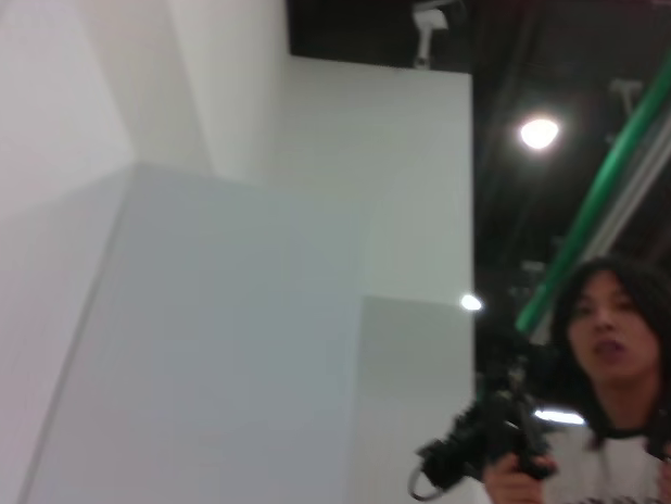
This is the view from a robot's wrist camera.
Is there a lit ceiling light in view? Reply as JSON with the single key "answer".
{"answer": "yes"}
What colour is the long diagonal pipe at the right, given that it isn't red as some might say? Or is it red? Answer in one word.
Green
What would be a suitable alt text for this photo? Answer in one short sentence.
A long-haired person holds dark equipment beside tall white panels in an indoor space.
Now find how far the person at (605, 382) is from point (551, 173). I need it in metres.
Estimated: 3.06 m.
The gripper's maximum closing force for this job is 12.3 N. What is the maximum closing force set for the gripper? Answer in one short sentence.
The maximum closing force is 12.3 N.
